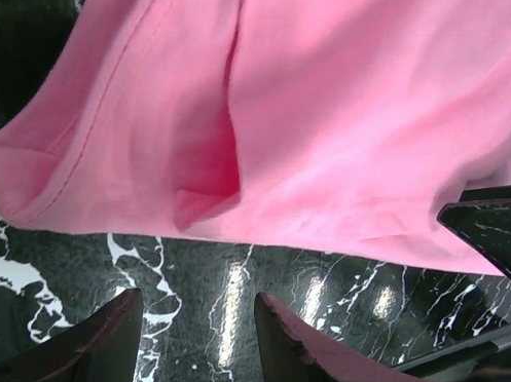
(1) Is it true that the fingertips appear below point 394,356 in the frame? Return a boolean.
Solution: False.
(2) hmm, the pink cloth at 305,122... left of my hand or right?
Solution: It's right for the pink cloth at 305,122.
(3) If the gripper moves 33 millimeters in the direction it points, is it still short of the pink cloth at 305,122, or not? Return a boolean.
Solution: True
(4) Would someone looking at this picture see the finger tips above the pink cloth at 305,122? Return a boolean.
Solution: False.
